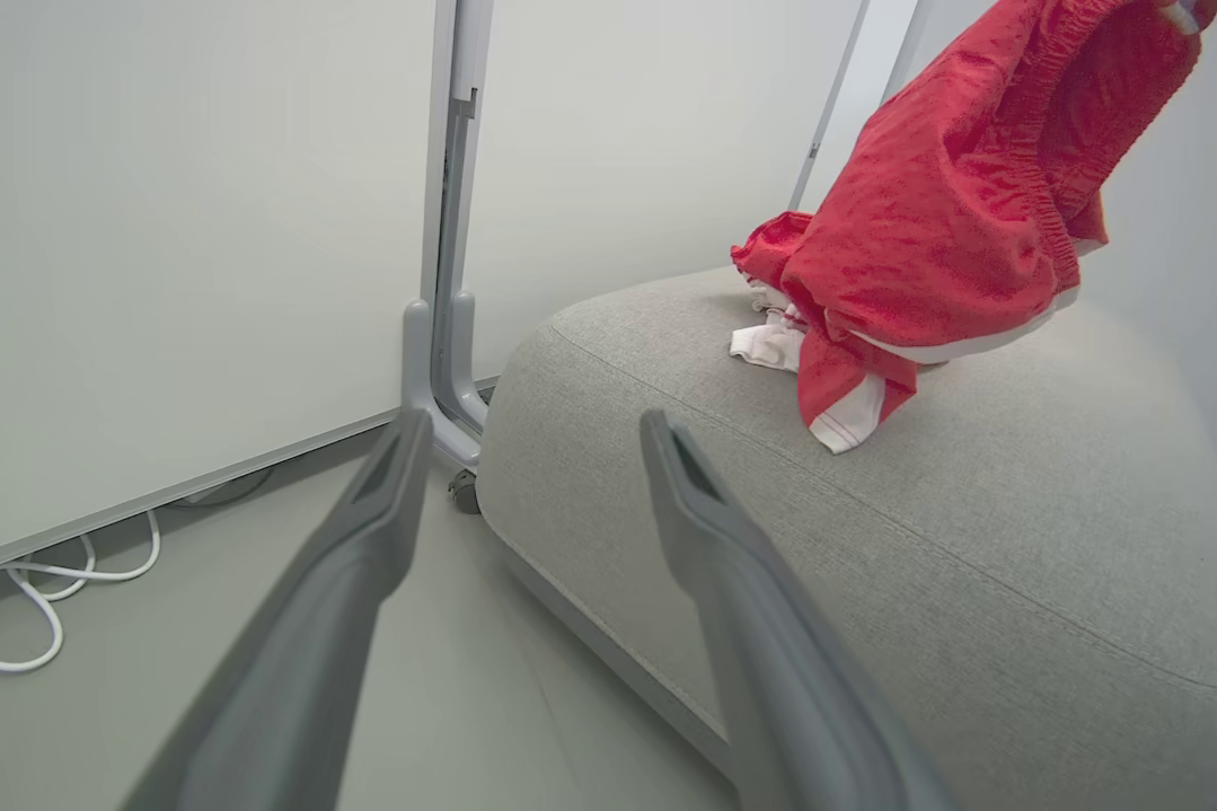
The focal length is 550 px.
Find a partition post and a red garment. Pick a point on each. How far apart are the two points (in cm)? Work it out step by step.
Partition post: pixel (448, 281), depth ≈ 76.4 cm
Red garment: pixel (949, 213), depth ≈ 26.7 cm
Offset in the image plane ≈ 34.6 cm
Depth offset = 76.4 - 26.7 = 49.7 cm
Distance = √(offset in the image plane² + depth offset²) = √(34.6² + 49.7²) = 60.6 cm
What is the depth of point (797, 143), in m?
1.303
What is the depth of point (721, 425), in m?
0.390
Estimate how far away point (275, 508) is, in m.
0.702
